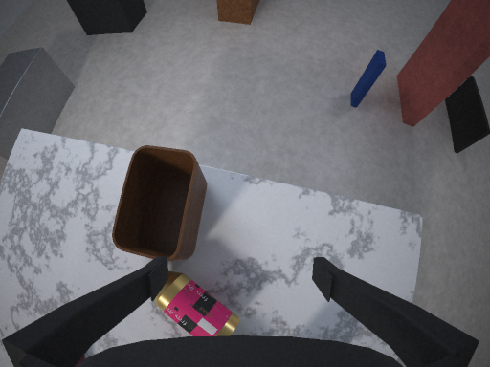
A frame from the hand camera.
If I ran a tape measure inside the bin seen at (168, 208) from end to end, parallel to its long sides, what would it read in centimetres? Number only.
13.8
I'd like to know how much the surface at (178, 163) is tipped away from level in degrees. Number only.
90
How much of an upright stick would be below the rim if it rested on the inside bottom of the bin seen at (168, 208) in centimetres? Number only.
9.6
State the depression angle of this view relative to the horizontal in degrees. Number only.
74
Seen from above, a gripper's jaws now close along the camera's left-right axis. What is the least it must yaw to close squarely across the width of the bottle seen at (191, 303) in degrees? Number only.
54
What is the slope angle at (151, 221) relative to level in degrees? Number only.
1
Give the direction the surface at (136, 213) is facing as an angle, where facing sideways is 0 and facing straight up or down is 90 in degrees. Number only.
0
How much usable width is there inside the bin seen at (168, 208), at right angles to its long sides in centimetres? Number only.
8.8
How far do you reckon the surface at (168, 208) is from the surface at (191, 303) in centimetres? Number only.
16.1
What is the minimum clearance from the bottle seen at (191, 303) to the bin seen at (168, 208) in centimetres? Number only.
1.0
